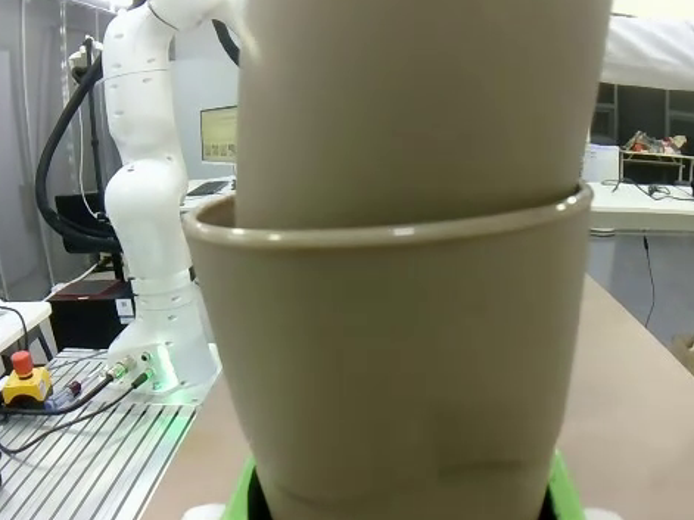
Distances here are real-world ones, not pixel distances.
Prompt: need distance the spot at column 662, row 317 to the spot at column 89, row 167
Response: Around 464.5 centimetres

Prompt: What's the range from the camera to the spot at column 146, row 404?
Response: Around 83.8 centimetres

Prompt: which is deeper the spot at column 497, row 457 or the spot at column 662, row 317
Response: The spot at column 662, row 317

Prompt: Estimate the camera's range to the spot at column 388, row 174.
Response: Around 6.3 centimetres

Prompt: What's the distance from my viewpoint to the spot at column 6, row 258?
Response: Around 341.7 centimetres

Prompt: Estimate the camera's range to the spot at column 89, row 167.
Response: Around 431.3 centimetres

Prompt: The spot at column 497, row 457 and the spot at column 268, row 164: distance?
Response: Around 5.6 centimetres

